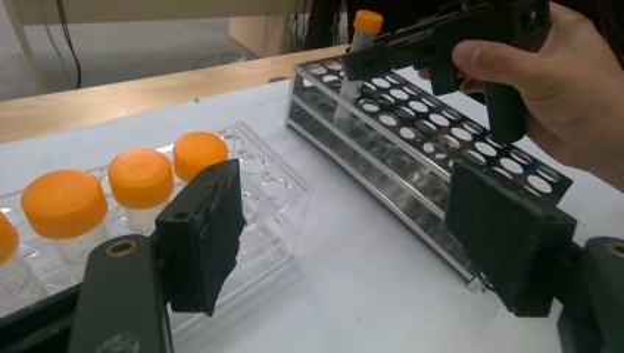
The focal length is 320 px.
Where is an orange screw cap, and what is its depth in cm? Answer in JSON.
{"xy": [64, 200], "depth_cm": 9.6}
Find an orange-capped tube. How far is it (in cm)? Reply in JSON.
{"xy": [200, 149], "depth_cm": 12.5}
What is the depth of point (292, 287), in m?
0.22
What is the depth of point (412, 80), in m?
0.53
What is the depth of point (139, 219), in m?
0.12
